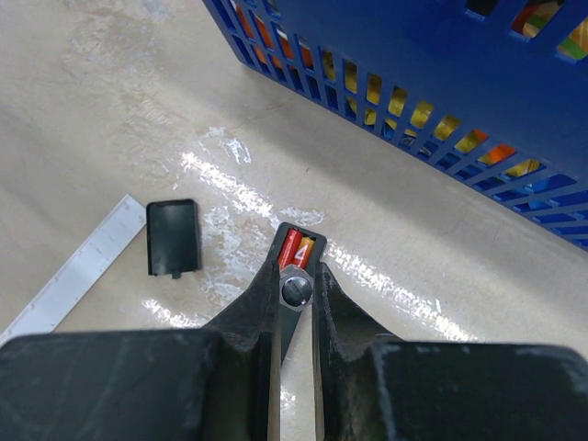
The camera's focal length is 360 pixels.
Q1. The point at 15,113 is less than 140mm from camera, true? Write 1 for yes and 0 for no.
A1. 0

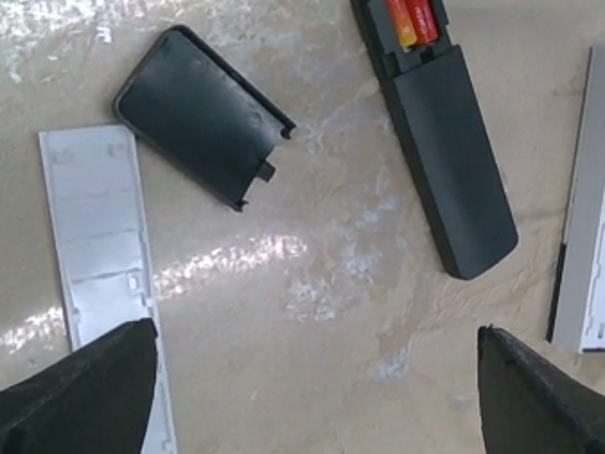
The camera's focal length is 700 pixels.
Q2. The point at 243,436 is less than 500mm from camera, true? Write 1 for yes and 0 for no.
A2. 1

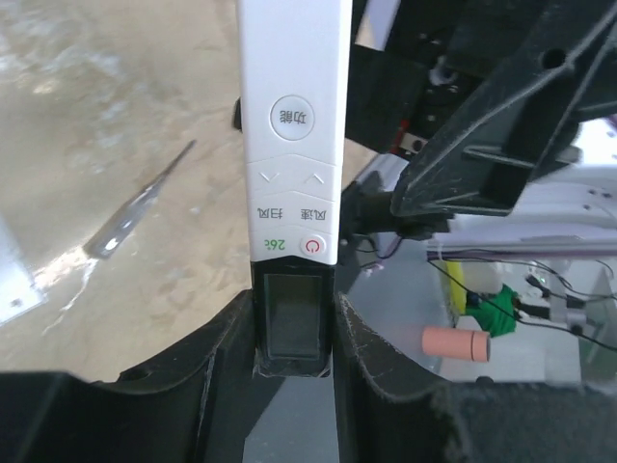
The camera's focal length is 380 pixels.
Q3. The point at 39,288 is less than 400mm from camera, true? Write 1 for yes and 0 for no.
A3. 1

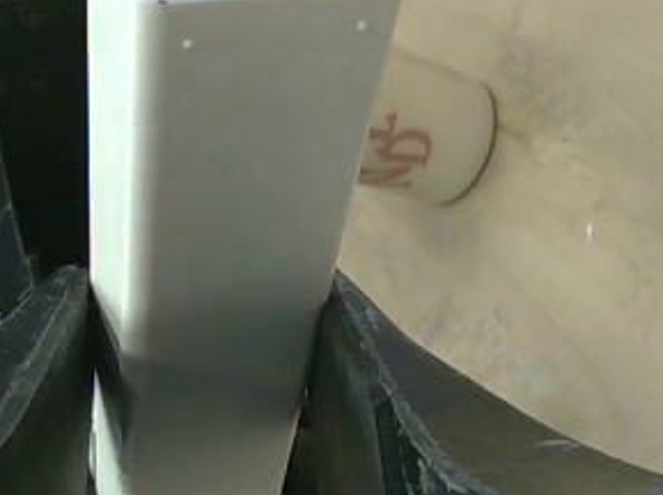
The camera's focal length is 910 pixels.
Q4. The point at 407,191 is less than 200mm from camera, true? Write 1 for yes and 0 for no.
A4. 0

